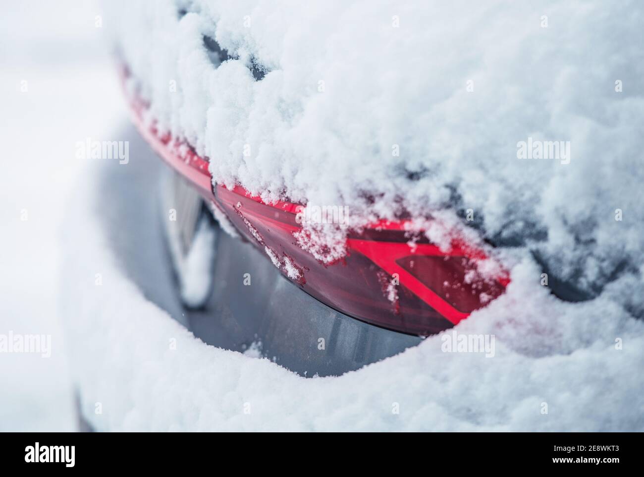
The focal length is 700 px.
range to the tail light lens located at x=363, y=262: 977mm.
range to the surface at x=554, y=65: 895mm.
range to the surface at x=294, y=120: 993mm.
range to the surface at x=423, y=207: 936mm.
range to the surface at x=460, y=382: 968mm.
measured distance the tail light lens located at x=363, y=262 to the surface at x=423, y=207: 115mm.
